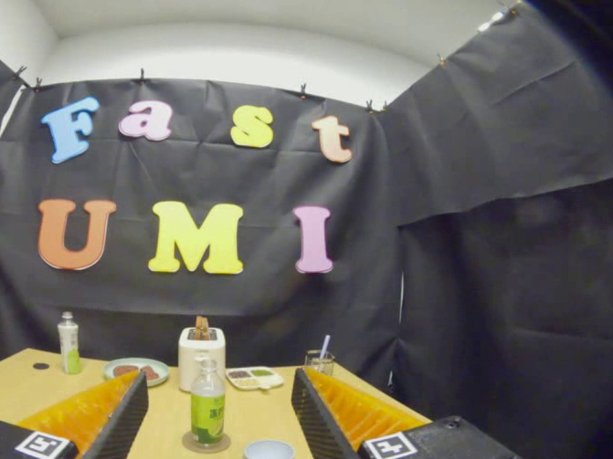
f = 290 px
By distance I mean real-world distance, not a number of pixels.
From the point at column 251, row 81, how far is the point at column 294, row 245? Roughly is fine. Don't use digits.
Ninety-five centimetres.
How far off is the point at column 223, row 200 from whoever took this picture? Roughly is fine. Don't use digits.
One hundred six centimetres.
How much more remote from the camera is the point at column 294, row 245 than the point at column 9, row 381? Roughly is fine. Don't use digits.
Seventy-nine centimetres.
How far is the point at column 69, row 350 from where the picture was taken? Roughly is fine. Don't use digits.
Fifty-three centimetres.
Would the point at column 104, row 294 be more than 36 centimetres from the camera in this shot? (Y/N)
Y.
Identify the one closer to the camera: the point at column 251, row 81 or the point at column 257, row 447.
The point at column 257, row 447.
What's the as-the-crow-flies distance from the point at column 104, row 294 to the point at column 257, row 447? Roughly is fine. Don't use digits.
Eighty centimetres.
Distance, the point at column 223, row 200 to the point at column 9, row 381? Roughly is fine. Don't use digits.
Ninety-nine centimetres.
